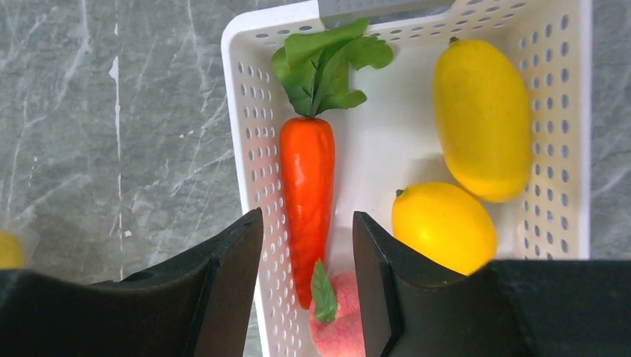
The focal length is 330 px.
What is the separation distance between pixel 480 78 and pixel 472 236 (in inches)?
4.21

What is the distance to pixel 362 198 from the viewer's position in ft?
0.94

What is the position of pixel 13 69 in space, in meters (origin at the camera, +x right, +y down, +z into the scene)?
(-0.309, -0.111, 0.334)

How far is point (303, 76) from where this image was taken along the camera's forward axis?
0.771 ft

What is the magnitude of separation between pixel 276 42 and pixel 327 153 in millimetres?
88

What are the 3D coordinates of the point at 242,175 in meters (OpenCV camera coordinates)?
(-0.048, -0.002, 0.218)

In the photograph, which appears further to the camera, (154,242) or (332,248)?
(154,242)

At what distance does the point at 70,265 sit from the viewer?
1.179 feet

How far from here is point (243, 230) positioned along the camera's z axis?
0.374 ft

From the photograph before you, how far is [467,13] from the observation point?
203 mm

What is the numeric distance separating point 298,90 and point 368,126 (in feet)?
0.23

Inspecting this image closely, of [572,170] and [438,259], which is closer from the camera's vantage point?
[572,170]

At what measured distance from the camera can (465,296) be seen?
41 millimetres

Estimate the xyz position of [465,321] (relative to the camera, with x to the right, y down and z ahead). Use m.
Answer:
(0.020, 0.019, 0.042)

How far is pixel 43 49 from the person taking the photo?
32.4cm

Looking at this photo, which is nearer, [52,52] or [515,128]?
[515,128]

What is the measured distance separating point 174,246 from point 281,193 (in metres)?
0.14

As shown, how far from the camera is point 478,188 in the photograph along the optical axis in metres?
0.23

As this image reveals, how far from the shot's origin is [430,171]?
27.2 centimetres

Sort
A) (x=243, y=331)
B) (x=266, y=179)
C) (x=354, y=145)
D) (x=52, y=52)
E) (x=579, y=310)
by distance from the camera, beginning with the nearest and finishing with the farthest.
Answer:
(x=579, y=310)
(x=243, y=331)
(x=266, y=179)
(x=354, y=145)
(x=52, y=52)

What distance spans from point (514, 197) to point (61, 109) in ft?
1.39

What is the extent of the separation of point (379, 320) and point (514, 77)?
0.20 metres

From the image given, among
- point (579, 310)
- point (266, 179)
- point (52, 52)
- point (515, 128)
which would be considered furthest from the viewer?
point (52, 52)
